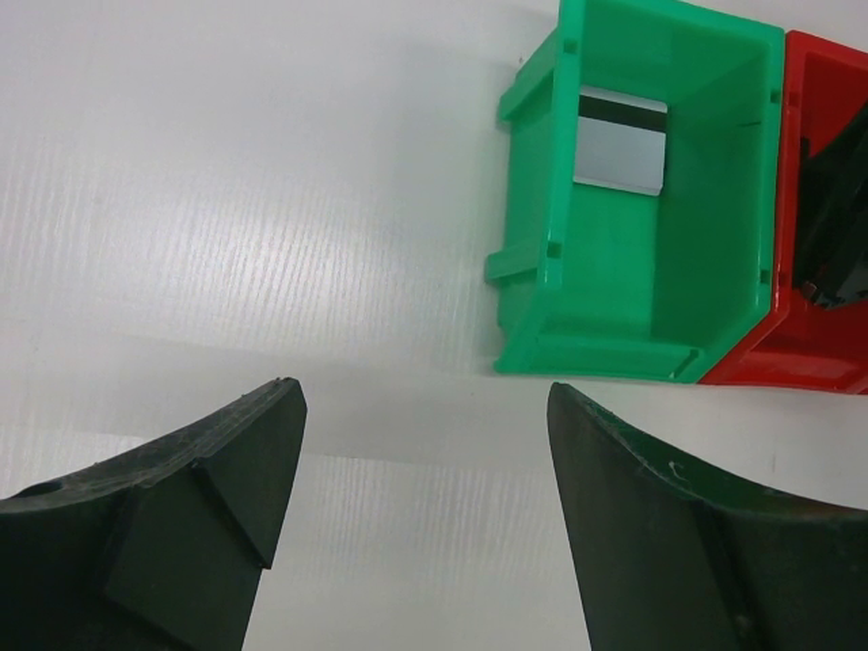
**Question:** How far do the arm's fingertips sit from the red bin at (x=806, y=346)? [mm] Reply in plain English.
**Answer:** Straight-line range from the fingertips to the red bin at (x=806, y=346): 271 mm.

**Question:** my fingertips and the green bin at (x=621, y=284): how far apart? [mm] Use a full sentence.
**Answer:** The Euclidean distance from the gripper fingertips to the green bin at (x=621, y=284) is 215 mm.

